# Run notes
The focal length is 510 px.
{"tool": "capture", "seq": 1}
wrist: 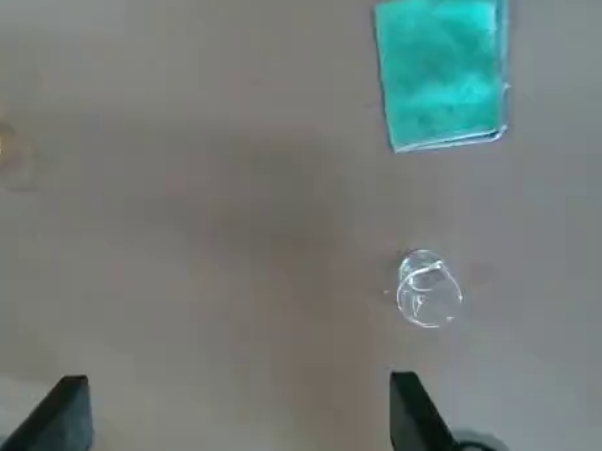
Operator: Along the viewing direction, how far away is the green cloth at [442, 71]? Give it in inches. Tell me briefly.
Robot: Close to 19.2 inches.
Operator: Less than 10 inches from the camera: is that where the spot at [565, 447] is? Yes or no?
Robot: no
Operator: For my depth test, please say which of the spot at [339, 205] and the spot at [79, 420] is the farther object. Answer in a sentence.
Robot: It's the spot at [339, 205].
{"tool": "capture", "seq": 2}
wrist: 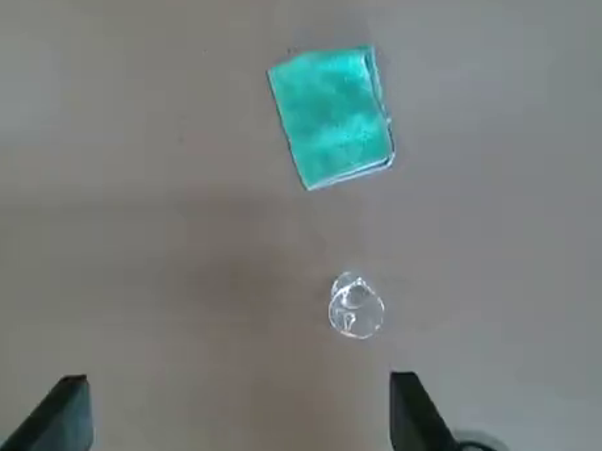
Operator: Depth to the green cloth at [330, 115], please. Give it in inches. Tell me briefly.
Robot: Around 22.5 inches.
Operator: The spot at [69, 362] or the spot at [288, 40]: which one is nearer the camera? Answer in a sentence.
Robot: The spot at [288, 40] is nearer.
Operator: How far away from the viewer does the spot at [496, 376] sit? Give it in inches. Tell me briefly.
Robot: 25.1 inches from the camera.
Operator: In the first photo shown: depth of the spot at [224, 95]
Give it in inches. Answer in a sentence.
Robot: It's about 21.4 inches away.
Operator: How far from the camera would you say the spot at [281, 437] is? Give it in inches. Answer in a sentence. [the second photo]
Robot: The depth is 26.4 inches.
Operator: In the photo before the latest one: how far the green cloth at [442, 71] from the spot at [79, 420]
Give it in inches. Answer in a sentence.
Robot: That's roughly 17.1 inches.
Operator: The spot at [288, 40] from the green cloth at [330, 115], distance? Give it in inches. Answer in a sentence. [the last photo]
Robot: I'd say 3.9 inches.
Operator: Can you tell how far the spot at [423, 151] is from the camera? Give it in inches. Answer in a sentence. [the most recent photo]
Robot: The depth is 23.2 inches.
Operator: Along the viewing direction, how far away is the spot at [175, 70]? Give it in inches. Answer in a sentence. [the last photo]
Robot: I'd say 23.0 inches.
